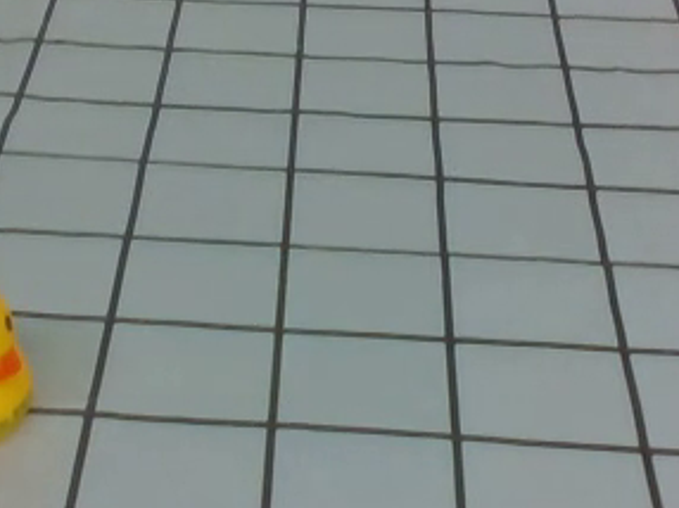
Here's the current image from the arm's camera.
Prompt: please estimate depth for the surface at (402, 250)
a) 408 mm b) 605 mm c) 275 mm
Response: a) 408 mm

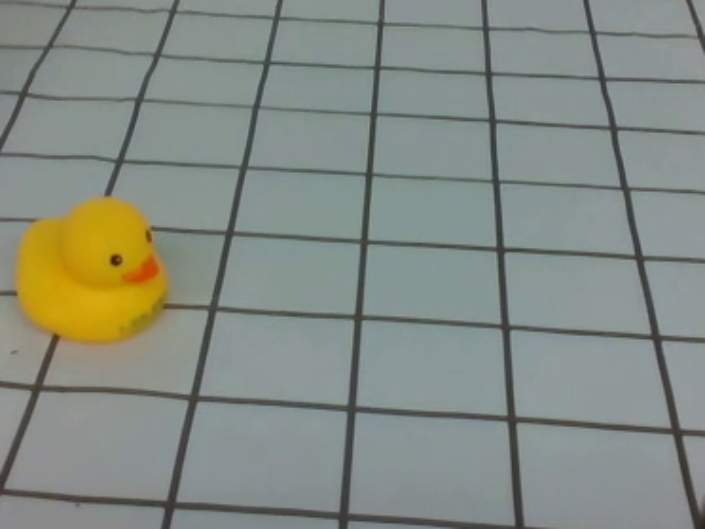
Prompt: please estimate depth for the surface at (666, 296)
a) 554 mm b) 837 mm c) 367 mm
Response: c) 367 mm

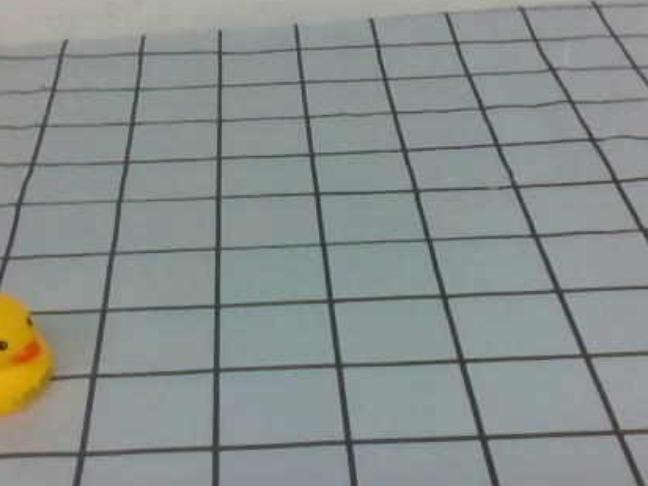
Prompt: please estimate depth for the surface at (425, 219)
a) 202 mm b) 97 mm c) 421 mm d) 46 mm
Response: c) 421 mm

